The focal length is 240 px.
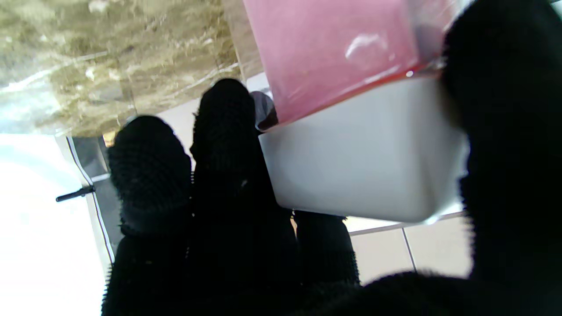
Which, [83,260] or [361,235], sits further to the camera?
[83,260]

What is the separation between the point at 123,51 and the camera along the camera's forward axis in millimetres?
243

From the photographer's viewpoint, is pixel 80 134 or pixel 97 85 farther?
pixel 80 134

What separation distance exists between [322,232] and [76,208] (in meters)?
0.71

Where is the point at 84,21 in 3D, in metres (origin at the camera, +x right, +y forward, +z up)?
(-0.151, 0.190, 0.109)

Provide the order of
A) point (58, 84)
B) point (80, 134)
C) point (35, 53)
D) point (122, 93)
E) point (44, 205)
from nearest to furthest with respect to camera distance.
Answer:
1. point (35, 53)
2. point (58, 84)
3. point (122, 93)
4. point (80, 134)
5. point (44, 205)

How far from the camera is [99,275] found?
2.021 feet

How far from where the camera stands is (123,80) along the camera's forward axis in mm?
300

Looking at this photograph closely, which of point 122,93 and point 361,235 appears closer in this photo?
point 122,93

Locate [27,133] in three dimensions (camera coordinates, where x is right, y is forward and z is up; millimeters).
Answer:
(-384, 369, 37)

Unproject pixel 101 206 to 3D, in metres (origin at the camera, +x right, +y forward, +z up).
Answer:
(-0.431, 0.599, -0.126)

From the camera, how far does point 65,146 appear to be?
1.685ft

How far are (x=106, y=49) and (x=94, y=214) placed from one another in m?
0.53

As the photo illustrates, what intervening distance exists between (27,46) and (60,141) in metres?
0.40

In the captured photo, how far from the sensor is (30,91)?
25.9 cm

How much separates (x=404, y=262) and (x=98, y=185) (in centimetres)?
71.9

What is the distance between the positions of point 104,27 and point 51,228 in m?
0.58

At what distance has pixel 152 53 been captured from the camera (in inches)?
10.40

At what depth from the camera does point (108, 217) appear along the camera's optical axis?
60.3cm

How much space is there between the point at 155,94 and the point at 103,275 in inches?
21.25

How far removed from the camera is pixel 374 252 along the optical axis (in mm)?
488

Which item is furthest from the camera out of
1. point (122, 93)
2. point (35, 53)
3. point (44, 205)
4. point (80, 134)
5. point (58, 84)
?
point (44, 205)

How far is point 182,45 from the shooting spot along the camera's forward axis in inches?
10.51
